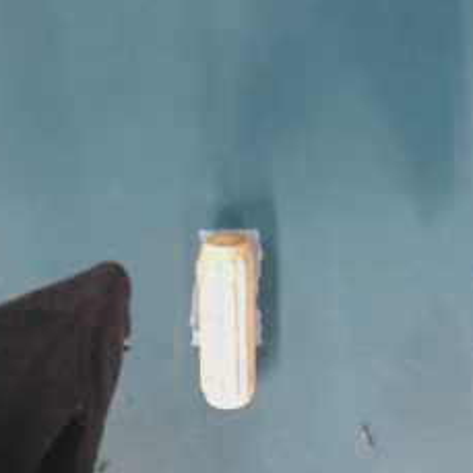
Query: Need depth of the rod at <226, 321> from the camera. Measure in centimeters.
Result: 18 centimeters
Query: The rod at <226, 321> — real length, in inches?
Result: 1 inch
